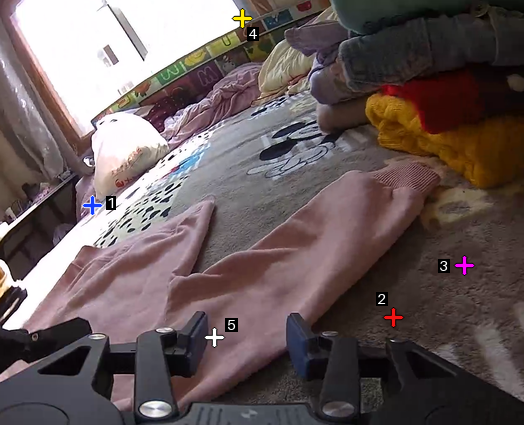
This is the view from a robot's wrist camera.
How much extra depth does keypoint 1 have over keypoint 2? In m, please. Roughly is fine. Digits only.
1.2
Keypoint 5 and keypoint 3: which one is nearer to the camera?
keypoint 3
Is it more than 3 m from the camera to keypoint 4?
no
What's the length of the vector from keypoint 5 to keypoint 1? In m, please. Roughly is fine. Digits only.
1.4
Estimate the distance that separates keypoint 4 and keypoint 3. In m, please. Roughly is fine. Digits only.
2.0
